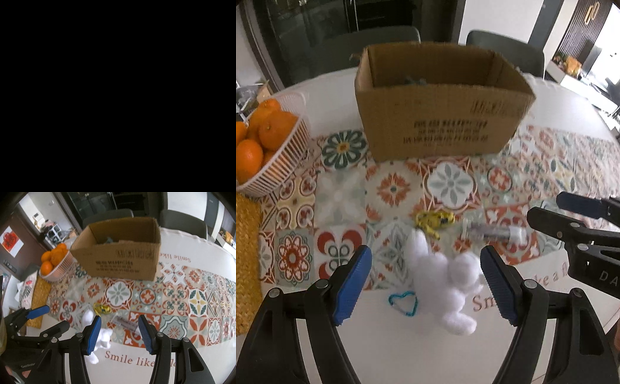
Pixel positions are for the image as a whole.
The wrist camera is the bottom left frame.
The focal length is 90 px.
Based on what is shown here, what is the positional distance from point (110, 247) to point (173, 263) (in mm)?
243

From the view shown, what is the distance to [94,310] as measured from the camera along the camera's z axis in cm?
27.9

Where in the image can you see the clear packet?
[125, 322]

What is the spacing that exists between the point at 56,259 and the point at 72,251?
17.2 cm

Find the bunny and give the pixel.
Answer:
(103, 337)

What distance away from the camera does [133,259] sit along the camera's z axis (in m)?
0.198

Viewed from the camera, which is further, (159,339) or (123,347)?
(123,347)

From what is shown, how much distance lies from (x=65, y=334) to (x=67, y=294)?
0.536 ft

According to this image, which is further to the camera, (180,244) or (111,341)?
(180,244)

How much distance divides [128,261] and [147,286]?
10.4cm

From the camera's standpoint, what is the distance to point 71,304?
310mm

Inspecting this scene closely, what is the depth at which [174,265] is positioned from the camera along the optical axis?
0.912 feet

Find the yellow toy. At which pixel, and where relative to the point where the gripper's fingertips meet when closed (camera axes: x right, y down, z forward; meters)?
(102, 308), offset (-0.049, 0.005, 0.122)

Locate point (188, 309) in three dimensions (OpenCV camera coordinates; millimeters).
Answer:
(209, 46, 213)

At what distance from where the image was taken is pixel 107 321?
0.846 feet

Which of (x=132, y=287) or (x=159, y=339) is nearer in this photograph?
(x=159, y=339)

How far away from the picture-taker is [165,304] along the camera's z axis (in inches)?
9.35

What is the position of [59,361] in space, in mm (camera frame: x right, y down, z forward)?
(-49, 55, 46)

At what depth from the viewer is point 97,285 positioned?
31.5 centimetres

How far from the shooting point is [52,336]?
8.5 centimetres
